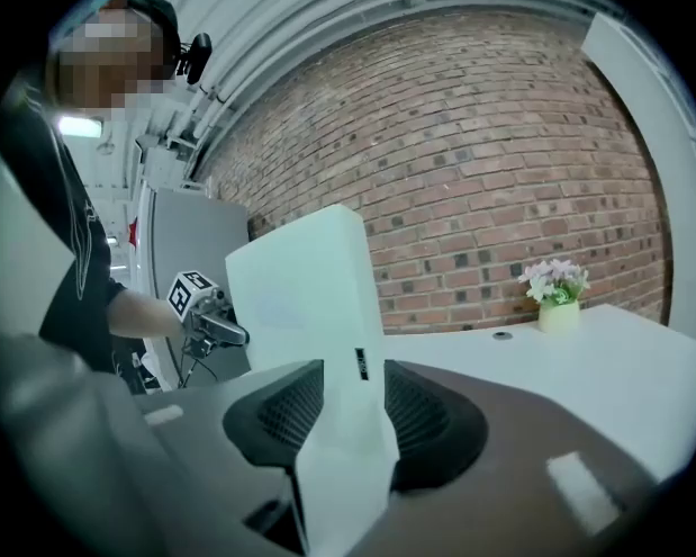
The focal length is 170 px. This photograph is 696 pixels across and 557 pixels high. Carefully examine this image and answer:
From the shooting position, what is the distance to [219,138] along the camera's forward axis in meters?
1.182

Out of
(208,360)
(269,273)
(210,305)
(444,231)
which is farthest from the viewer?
(208,360)

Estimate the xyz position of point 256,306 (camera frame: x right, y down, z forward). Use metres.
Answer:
(-0.133, 0.041, 0.231)

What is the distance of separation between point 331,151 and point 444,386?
34.17 inches

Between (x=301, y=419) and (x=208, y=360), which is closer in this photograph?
(x=301, y=419)

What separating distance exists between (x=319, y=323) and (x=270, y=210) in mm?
902

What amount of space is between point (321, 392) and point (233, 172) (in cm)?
155.9

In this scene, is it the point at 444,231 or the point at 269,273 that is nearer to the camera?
the point at 269,273

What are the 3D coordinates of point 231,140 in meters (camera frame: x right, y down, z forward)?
(-1.028, -1.203, 1.067)

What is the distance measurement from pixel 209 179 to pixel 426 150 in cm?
159.2

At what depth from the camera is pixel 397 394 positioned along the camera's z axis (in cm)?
9.0

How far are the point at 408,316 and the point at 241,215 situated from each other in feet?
3.267

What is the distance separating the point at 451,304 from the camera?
1.706ft

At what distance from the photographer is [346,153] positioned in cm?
62.6

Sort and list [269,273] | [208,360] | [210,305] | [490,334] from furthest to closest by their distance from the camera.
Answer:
[208,360] > [490,334] > [210,305] > [269,273]

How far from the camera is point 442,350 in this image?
42.3 centimetres

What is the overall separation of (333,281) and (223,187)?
1.596m

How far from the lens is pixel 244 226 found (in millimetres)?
863

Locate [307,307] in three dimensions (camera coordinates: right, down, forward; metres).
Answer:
(-0.045, 0.033, 0.187)

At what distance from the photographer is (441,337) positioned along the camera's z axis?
0.499 m

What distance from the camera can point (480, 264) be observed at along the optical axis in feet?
1.521

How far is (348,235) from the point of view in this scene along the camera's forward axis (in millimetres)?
163

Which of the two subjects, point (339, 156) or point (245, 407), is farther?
point (339, 156)
